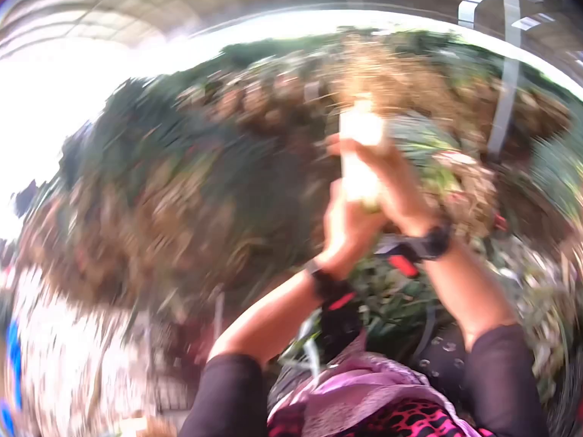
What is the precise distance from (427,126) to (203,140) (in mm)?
1223

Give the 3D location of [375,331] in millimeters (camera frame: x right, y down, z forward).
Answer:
(282, 373, 677)

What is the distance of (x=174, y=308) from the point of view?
0.95m

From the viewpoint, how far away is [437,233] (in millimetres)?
233

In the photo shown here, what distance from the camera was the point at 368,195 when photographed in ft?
1.04

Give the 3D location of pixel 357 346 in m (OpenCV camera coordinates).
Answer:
(0.151, 0.292, 0.466)

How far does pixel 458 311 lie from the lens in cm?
24.1

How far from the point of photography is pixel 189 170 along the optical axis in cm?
101.8

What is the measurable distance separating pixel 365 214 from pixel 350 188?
0.143ft

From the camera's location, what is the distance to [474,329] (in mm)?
220

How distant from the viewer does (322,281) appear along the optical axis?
0.32 metres

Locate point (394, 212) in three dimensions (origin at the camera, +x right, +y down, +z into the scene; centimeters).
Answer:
(11.8, -0.8, 25.1)

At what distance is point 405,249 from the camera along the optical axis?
258mm

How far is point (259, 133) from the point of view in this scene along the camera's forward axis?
153.5 cm
